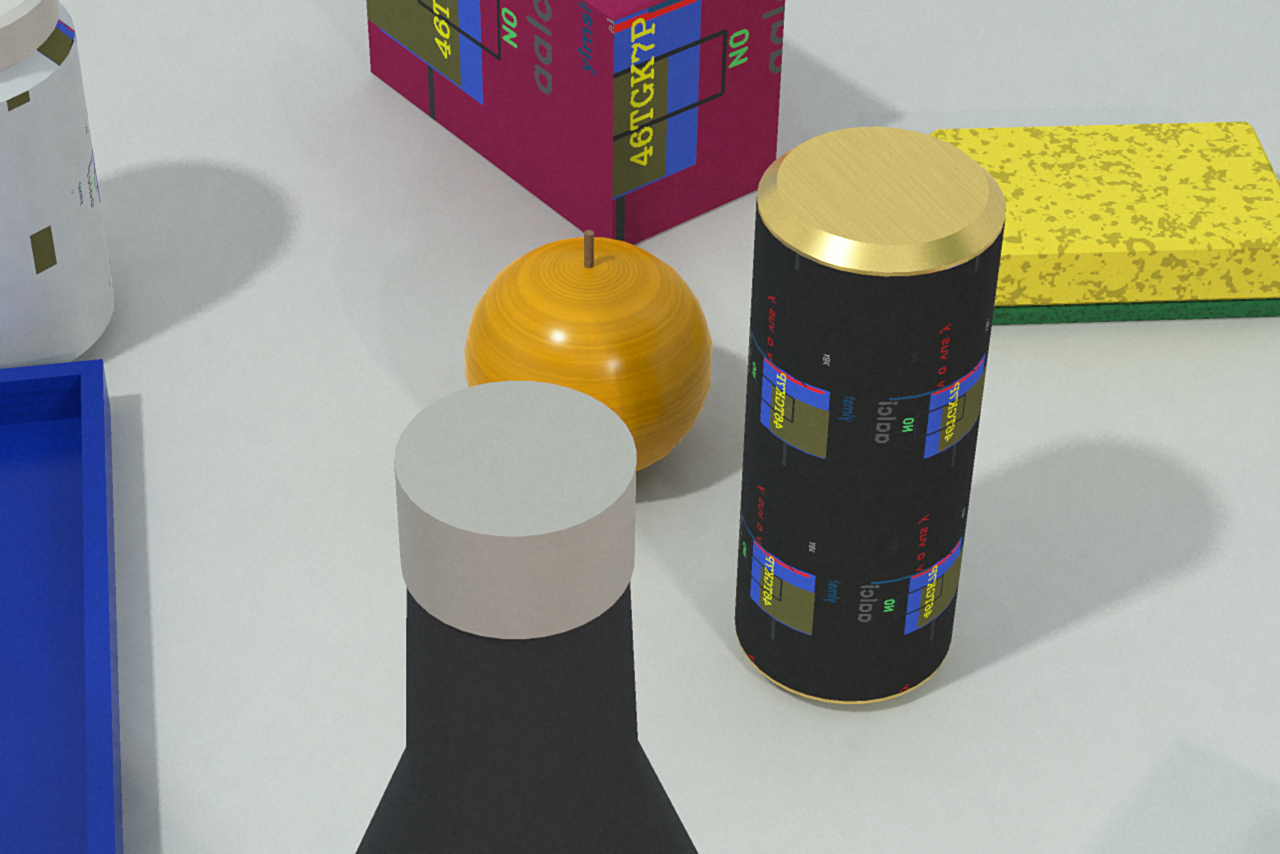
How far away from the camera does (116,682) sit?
59.5 centimetres

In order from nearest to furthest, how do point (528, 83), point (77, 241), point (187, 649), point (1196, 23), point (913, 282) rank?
point (913, 282), point (187, 649), point (77, 241), point (528, 83), point (1196, 23)

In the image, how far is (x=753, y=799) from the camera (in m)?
0.57

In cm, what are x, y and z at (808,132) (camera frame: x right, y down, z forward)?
(5.3, -9.3, 79.4)

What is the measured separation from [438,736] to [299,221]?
445 millimetres

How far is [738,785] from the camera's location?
57.9cm

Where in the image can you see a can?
[863,408]

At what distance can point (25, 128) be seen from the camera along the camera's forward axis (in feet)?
2.10

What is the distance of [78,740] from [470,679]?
291 millimetres

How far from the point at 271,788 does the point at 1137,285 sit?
29.0 centimetres

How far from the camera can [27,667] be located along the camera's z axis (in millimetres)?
601

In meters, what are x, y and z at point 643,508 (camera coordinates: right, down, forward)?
(0.001, 0.021, 0.653)

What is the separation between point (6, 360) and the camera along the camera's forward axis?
0.67 meters

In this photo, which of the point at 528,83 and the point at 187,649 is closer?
the point at 187,649

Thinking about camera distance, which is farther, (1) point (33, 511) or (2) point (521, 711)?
(1) point (33, 511)

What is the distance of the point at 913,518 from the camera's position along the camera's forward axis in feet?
1.83

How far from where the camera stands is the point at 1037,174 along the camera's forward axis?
728mm
